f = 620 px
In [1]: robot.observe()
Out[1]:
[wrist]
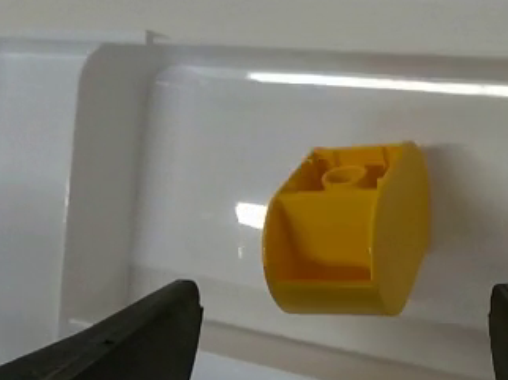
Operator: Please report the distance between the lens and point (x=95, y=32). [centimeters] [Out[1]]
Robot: ~22.4 cm
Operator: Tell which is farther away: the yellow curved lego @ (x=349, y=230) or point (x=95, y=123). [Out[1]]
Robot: Point (x=95, y=123)
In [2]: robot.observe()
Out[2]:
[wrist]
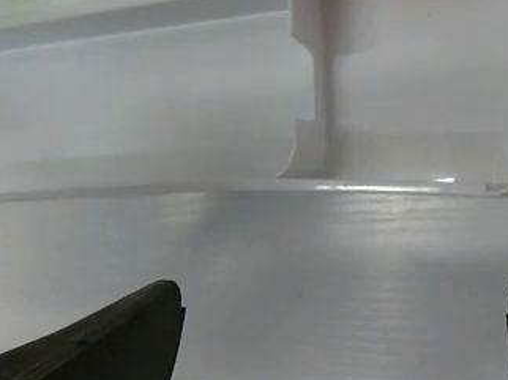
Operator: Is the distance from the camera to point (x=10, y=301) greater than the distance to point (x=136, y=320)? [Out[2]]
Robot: Yes
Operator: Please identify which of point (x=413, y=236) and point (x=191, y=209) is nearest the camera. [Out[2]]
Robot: Point (x=413, y=236)
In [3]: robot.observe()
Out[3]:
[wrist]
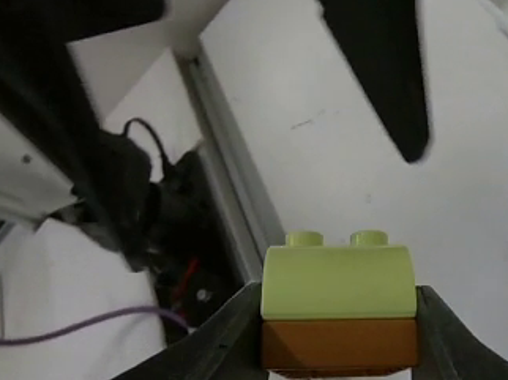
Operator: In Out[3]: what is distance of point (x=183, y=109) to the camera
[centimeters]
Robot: ~74.0 cm
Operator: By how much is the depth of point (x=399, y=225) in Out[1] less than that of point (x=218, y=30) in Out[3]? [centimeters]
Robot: 59.7 cm
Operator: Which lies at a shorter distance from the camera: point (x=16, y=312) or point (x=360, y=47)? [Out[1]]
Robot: Point (x=360, y=47)
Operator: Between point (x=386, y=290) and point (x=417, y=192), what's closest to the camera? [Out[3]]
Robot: Point (x=386, y=290)
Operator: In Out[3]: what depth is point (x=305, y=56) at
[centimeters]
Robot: ~62.6 cm
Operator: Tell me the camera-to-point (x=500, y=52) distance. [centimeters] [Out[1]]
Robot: ~18.0 cm
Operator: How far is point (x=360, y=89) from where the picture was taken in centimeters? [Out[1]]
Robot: ~21.5 cm
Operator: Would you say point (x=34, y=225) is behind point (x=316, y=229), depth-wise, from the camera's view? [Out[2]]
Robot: Yes
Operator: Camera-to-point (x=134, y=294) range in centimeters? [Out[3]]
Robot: ~67.9 cm
